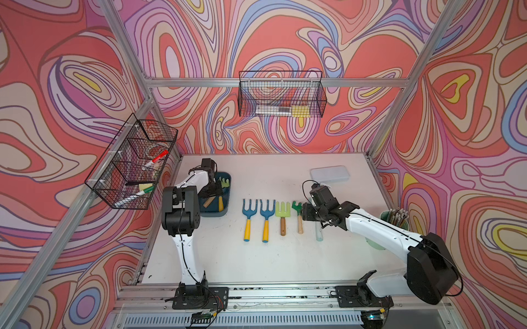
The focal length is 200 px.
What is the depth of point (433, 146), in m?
0.80
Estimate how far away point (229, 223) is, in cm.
94.8
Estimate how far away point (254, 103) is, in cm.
102.5
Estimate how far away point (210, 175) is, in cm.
81.1
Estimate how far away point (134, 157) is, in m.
0.81
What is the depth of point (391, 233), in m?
0.49
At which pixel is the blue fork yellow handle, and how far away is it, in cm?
(266, 213), 97.4 cm
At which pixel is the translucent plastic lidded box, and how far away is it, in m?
(327, 173), 1.106 m
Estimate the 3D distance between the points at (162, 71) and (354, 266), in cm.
117.3
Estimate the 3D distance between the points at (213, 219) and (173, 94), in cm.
63.3
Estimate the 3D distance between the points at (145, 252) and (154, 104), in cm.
69.7
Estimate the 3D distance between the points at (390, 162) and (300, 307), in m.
0.85
